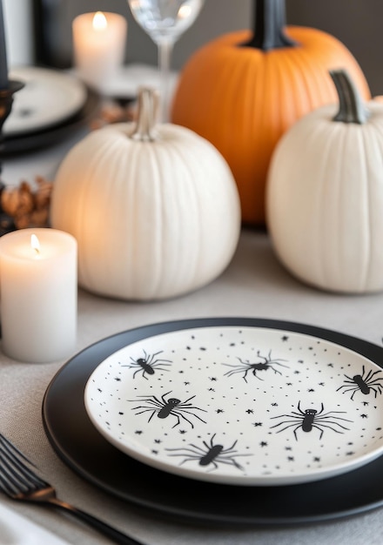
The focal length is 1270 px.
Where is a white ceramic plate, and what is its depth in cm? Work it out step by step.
Location: (43, 99)
Edges: (3, 125), (78, 80)
Size in the image = √((78 - 3)² + (125 - 80)²) = 87 px
Actual size ≈ 9.9 cm
Depth = focal length × actual size / size in the image = 1270 × 9.9 / 87 = 144.5 cm
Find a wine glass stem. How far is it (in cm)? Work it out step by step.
Location: (164, 76)
Edges: (164, 122), (165, 37)
Size in the image = √((165 - 164)² + (122 - 37)²) = 85 px
Actual size ≈ 8.8 cm
Depth = focal length × actual size / size in the image = 1270 × 8.8 / 85 = 131.5 cm
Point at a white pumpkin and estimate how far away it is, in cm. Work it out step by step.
Location: (146, 208)
Edges: (90, 133), (205, 283)
Size in the image = √((205 - 90)² + (283 - 133)²) = 189 px
Actual size ≈ 16.7 cm
Depth = focal length × actual size / size in the image = 1270 × 16.7 / 189 = 112.2 cm
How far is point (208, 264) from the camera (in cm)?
114.6
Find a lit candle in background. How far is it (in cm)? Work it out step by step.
Location: (98, 47)
Edges: (95, 88), (102, 12)
Size in the image = √((102 - 95)² + (88 - 12)²) = 76 px
Actual size ≈ 9.4 cm
Depth = focal length × actual size / size in the image = 1270 × 9.4 / 76 = 157.1 cm
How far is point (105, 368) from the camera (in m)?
0.968
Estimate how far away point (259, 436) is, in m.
0.915
